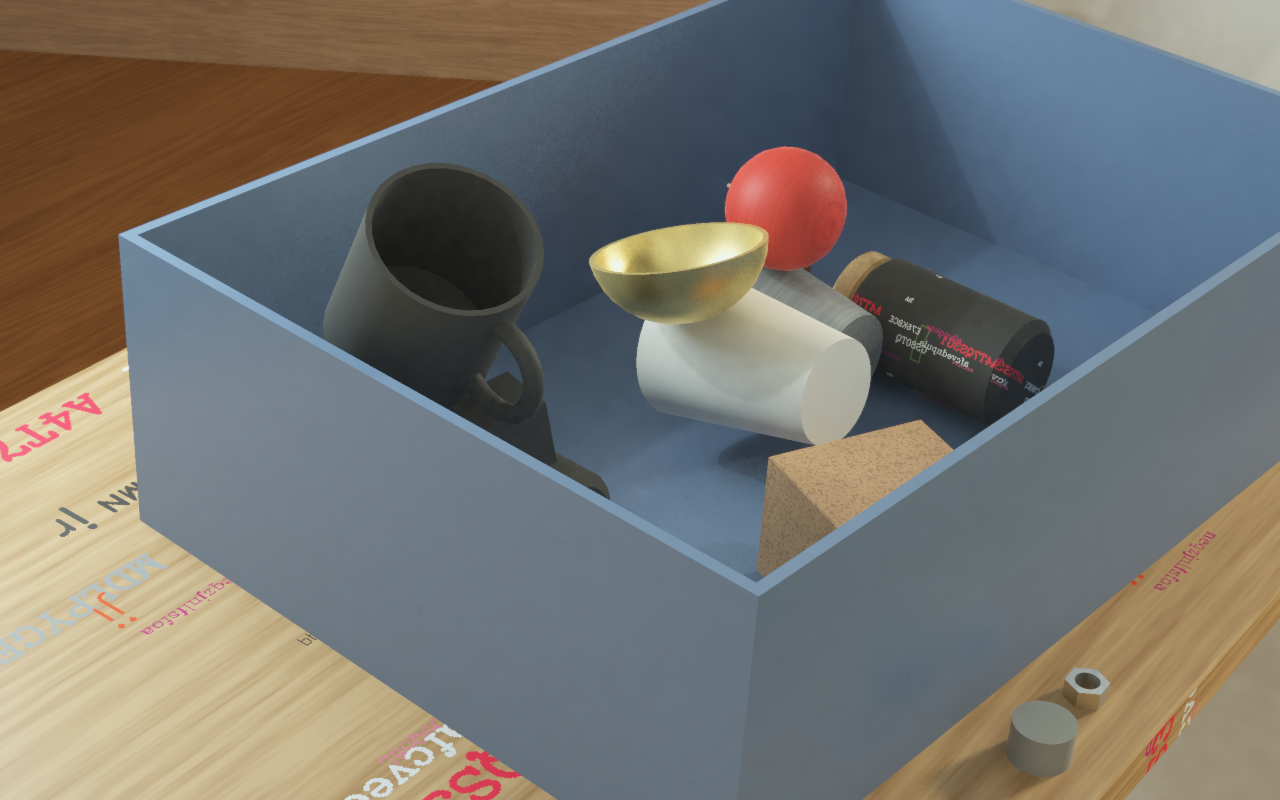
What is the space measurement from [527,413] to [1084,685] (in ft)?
1.019

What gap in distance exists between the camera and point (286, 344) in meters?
1.028

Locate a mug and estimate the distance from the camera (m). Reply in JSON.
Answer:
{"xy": [446, 263], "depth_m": 1.100}

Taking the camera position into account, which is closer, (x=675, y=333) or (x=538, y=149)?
(x=675, y=333)

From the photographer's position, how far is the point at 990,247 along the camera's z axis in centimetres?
148.7

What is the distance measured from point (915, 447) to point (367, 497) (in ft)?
0.951

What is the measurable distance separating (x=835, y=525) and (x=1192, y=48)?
762 mm

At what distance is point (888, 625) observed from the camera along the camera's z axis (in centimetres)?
97.7

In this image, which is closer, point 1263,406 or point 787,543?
point 787,543

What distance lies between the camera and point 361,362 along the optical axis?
1003 millimetres

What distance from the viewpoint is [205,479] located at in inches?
44.12

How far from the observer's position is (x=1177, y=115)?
1.361m

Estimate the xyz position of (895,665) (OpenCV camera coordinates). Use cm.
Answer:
(11.4, 11.8, 99.9)

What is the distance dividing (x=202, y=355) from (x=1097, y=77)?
0.608 metres

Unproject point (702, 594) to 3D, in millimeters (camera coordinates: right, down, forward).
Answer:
(25, 78, 897)

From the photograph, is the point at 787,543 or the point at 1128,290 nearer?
the point at 787,543

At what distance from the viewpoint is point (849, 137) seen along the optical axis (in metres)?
1.541

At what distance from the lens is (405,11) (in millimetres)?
3851

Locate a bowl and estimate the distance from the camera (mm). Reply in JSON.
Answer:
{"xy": [682, 286], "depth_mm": 1128}
